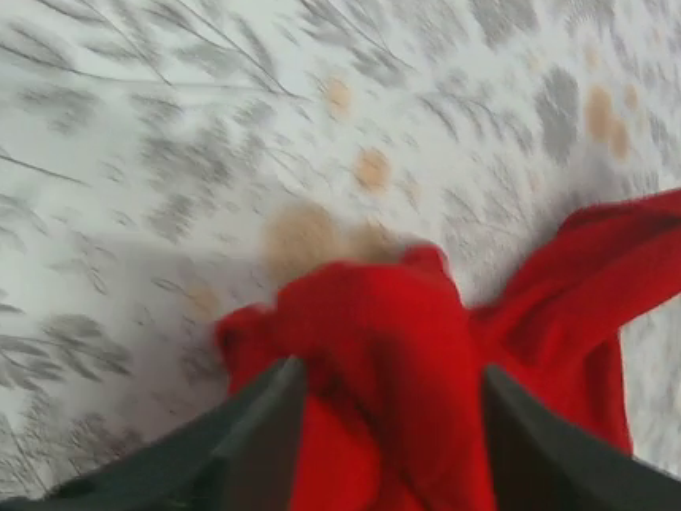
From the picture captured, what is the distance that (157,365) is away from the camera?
229 mm

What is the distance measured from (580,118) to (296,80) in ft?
0.817

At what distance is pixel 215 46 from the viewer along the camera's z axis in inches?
9.39

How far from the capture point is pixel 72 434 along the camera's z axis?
0.209 m

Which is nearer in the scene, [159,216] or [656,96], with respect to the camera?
[159,216]

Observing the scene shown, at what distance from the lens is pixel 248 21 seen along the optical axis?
247 mm

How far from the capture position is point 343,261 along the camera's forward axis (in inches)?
11.28

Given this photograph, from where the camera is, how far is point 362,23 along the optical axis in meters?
0.287

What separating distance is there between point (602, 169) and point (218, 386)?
343 millimetres

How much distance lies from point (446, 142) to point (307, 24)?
0.333ft

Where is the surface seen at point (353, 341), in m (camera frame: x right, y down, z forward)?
(0.004, 0.029, 0.208)

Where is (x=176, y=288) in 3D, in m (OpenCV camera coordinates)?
(-0.059, 0.012, 0.232)

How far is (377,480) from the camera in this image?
22.2 cm

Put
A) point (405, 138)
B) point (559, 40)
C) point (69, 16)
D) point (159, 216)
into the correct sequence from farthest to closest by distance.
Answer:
1. point (559, 40)
2. point (405, 138)
3. point (159, 216)
4. point (69, 16)

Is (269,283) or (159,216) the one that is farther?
(269,283)

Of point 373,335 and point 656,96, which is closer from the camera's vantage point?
point 373,335

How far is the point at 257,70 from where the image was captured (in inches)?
9.89

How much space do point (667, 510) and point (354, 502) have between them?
0.532 feet

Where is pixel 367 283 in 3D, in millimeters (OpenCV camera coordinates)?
(10, 10, 214)

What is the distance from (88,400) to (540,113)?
12.20 inches

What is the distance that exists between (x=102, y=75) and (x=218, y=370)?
112 mm

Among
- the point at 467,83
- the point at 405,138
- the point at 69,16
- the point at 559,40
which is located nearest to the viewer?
the point at 69,16

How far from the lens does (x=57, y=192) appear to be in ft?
0.669
